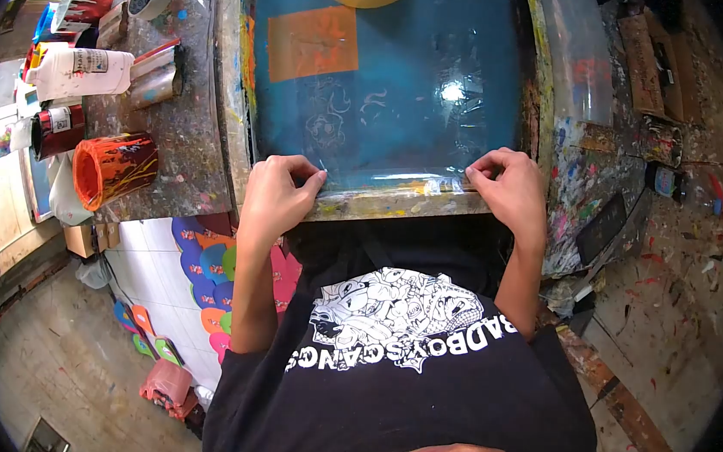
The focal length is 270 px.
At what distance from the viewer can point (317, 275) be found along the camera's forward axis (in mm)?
437

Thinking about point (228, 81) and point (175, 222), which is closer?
point (228, 81)

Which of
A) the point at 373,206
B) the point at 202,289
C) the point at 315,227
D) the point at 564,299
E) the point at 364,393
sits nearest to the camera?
the point at 364,393

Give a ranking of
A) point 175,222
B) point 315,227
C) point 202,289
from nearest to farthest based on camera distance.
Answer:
point 315,227
point 175,222
point 202,289

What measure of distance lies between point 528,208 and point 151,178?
583mm

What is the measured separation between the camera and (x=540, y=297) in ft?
1.880

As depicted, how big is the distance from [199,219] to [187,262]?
0.850ft

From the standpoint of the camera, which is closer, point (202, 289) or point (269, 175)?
point (269, 175)

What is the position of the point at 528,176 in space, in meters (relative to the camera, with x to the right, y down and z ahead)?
(0.193, -0.055, 0.258)

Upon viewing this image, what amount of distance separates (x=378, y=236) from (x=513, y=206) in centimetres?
20.9

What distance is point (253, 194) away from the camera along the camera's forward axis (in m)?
0.280

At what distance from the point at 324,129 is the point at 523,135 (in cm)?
29.4

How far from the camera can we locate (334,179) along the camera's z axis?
0.361 meters

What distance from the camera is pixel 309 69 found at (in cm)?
30.8

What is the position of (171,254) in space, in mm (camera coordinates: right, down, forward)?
(-983, 157, 1112)

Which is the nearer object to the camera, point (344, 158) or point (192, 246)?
point (344, 158)

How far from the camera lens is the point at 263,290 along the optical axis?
31.8 centimetres

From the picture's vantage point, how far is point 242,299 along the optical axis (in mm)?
310

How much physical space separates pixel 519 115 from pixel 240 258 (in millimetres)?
426

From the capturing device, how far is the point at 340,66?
1.004ft

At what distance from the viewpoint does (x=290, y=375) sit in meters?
0.237

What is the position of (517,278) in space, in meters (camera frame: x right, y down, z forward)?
(0.203, 0.069, 0.299)

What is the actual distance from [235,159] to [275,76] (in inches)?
5.09
